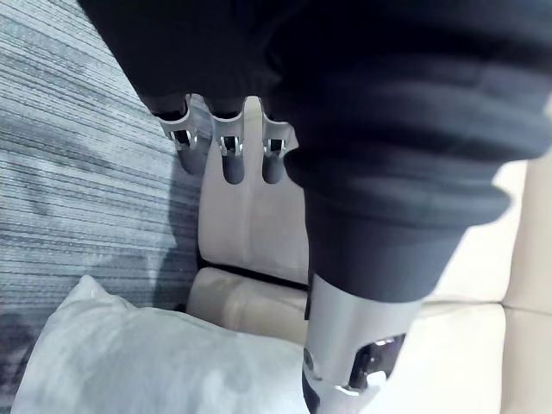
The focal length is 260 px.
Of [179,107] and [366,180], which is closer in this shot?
[366,180]

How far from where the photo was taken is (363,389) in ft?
0.270

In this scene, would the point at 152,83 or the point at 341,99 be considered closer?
the point at 341,99

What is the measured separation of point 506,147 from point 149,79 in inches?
3.70

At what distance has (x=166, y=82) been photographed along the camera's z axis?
8.0 centimetres

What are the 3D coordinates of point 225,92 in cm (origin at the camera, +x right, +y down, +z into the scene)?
(-1.8, -3.9, 8.2)

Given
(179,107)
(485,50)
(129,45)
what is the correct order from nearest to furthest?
(485,50) → (129,45) → (179,107)

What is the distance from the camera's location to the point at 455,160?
0.171 ft

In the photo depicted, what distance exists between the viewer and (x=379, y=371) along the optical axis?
78mm

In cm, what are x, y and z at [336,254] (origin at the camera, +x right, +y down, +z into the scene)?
(1.3, 1.0, 6.5)

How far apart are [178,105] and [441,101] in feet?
0.318

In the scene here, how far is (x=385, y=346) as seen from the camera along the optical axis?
7.3 cm

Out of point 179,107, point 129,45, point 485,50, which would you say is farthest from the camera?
point 179,107

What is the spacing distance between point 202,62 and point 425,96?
5.4 centimetres

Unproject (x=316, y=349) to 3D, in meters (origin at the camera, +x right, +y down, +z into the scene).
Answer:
(0.011, 0.043, 0.083)

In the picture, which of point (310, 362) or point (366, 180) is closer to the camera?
point (366, 180)

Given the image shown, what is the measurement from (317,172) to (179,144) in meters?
0.123

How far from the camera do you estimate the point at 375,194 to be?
0.179 ft

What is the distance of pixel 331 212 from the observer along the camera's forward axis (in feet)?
0.200

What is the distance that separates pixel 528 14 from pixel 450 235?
41 mm

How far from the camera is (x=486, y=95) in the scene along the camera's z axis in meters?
0.047

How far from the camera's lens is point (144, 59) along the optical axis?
0.070 m

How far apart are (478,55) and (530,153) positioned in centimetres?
2.6
